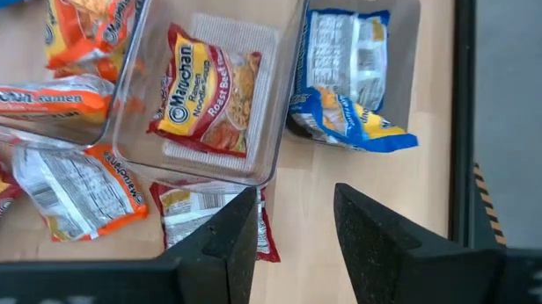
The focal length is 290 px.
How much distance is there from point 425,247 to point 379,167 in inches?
13.75

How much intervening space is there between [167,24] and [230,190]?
221 millimetres

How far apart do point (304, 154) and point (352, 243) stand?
0.300 m

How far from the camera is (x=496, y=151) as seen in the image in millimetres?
426

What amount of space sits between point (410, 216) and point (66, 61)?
46.5 centimetres

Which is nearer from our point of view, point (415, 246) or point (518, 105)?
point (415, 246)

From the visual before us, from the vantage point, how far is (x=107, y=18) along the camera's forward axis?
0.286m

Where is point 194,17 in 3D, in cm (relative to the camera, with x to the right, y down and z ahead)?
(-10.4, -18.2, 38.4)

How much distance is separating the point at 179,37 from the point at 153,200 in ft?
0.657

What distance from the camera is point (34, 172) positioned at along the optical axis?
297mm

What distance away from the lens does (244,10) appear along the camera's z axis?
15.49 inches

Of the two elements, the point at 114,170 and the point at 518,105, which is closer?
the point at 114,170

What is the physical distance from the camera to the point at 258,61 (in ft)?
1.231

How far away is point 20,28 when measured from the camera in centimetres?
36.6

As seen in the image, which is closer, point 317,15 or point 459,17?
point 317,15

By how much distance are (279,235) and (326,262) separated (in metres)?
0.072

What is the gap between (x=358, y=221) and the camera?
0.271 feet

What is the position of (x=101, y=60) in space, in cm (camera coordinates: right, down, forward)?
(-19.7, -10.7, 32.8)

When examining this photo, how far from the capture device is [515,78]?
0.447 metres

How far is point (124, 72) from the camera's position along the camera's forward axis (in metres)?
0.270

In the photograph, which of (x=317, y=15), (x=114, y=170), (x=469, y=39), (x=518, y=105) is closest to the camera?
(x=114, y=170)

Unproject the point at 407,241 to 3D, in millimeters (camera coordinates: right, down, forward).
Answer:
(31, 20, 65)

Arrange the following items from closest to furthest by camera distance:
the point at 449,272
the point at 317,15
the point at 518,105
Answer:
the point at 449,272
the point at 317,15
the point at 518,105
